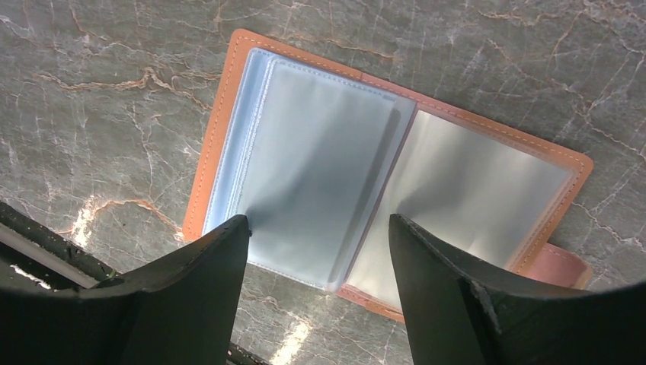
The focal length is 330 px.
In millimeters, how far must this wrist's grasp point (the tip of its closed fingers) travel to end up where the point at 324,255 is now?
21

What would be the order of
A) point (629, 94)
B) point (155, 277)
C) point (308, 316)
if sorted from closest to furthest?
point (155, 277) < point (629, 94) < point (308, 316)

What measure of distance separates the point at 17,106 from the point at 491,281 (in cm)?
22.8

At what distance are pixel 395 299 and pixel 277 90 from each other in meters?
0.117

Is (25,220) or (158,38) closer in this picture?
(158,38)

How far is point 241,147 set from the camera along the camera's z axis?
0.153 m

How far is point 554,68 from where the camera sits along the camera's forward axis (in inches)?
5.11

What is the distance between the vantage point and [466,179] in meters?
0.146

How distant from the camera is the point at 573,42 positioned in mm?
127

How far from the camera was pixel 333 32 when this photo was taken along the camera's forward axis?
13.9 centimetres

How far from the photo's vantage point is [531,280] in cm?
7.6

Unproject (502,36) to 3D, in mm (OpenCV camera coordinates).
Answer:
(72, -59, 130)

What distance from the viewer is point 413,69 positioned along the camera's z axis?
138mm

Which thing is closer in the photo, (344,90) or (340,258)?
(344,90)

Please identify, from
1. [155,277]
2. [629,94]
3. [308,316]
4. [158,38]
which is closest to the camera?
[155,277]

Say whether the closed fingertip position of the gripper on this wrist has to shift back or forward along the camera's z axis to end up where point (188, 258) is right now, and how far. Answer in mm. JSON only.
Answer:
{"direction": "back", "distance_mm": 57}

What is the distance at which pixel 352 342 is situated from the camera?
0.176 m

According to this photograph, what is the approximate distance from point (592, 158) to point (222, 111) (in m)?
0.162

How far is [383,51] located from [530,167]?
0.264ft

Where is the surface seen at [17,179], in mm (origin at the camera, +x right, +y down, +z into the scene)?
(-169, -3, 181)

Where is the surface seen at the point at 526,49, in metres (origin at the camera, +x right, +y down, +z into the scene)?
(0.081, -0.054, 0.130)

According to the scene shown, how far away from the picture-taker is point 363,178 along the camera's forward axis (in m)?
0.149

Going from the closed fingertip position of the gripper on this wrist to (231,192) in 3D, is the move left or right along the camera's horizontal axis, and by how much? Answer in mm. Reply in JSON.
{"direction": "left", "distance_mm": 42}

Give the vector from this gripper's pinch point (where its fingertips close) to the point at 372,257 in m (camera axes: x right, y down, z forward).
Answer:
(0.026, 0.019, 0.012)

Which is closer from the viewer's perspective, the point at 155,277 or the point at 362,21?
the point at 155,277

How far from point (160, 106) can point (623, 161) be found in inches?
8.11

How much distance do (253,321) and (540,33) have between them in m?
0.191
